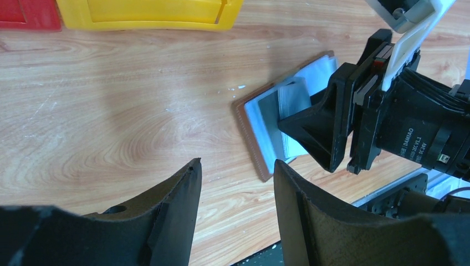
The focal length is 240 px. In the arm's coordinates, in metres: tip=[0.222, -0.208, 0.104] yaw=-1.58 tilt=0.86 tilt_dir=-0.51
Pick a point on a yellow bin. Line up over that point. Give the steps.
Yellow bin: pixel (105, 15)
Where the gripper would land: (187, 138)
Offset right in the image ≈ -0.066 m
Offset up in the image ≈ 0.090 m
Image right, in the arm's axes = (cos(yaw), sin(yaw)) = (cos(-1.58), sin(-1.58)) = (-0.009, -1.000)
Image up, in the arm's axes = (-sin(yaw), cos(yaw)) = (1.000, -0.009)
Move = offset right × image right + offset up × image up = -0.066 × (-0.009, -1.000) + 0.090 × (1.000, -0.009) = (0.091, 0.065) m
New position = tip + move = (0.222, -0.208) + (0.091, 0.065) = (0.313, -0.143) m
Distance to move = √(0.091² + 0.065²) = 0.112 m
Lined up before moving (within 0.02 m)? 0.112 ≥ 0.02, so no
